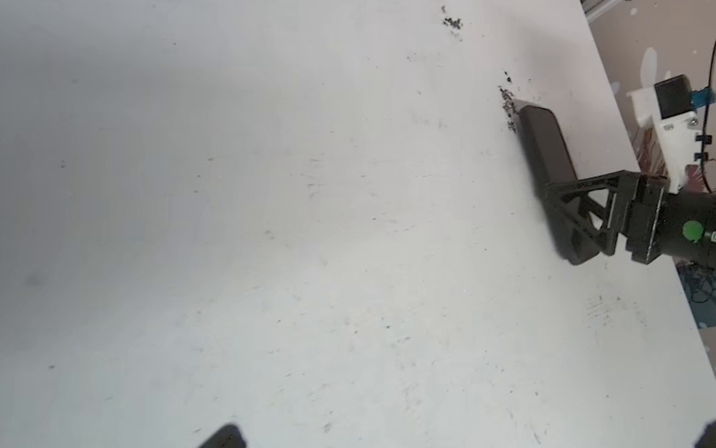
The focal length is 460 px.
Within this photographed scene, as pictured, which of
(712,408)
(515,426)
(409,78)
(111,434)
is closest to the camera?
(111,434)

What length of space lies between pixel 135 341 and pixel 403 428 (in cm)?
14.1

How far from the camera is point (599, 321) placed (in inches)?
16.19

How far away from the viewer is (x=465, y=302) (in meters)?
0.323

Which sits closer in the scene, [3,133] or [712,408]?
[3,133]

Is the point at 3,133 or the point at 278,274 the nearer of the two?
the point at 3,133

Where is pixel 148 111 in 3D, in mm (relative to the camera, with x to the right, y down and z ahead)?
(-97, -52, 248)

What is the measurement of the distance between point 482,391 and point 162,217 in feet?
0.706

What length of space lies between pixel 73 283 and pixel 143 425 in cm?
5.9

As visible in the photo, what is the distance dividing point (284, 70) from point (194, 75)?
0.053 metres

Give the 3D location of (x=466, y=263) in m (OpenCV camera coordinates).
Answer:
(0.081, 0.028, 0.335)

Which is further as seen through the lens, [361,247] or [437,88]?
[437,88]

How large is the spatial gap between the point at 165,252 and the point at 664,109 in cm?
36.3

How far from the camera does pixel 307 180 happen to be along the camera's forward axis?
0.284 metres

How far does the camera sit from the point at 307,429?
245 mm

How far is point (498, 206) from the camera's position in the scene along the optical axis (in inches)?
14.73

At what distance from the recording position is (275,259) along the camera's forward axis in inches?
10.24

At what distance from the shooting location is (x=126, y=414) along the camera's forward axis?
212mm

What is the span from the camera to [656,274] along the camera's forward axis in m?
0.511

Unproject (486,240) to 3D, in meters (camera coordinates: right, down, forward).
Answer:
(0.102, 0.013, 0.354)

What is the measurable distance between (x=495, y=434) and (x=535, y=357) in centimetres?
7.1

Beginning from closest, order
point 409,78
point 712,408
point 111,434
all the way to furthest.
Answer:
1. point 111,434
2. point 409,78
3. point 712,408

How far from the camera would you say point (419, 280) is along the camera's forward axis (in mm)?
307
